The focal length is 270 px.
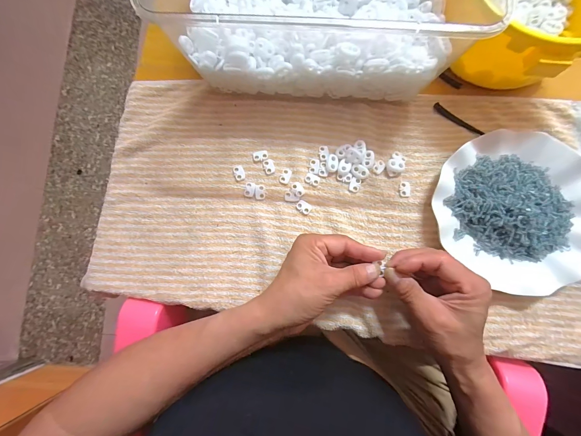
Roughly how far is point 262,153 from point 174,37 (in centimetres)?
14.6

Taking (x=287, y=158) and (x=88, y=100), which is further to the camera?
(x=88, y=100)

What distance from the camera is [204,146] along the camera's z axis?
0.352m

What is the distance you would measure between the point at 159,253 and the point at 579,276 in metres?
0.485

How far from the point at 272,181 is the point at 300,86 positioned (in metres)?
0.115

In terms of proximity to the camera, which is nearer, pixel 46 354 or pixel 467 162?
pixel 467 162

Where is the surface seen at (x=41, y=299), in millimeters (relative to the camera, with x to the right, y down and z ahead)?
(-748, 245, 824)

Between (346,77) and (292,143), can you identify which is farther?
(292,143)

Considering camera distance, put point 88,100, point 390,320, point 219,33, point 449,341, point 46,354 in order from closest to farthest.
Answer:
point 449,341 < point 219,33 < point 390,320 < point 46,354 < point 88,100

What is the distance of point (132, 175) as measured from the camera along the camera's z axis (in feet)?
1.142

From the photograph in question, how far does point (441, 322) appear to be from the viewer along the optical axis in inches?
9.81

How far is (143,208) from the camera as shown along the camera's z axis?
13.57 inches

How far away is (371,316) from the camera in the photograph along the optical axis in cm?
31.3

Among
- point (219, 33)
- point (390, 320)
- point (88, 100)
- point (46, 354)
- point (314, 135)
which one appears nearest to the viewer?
point (219, 33)

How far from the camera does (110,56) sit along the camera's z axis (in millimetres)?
961

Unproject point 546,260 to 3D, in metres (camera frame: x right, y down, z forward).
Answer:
(0.292, 0.049, 0.314)

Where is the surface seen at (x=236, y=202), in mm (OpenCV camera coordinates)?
(-67, -19, 341)

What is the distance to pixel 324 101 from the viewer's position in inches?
14.11

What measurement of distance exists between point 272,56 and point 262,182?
0.141 metres

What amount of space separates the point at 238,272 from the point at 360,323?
155 mm

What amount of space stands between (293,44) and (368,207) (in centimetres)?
20.0

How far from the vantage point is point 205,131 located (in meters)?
0.354

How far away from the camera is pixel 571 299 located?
0.312m
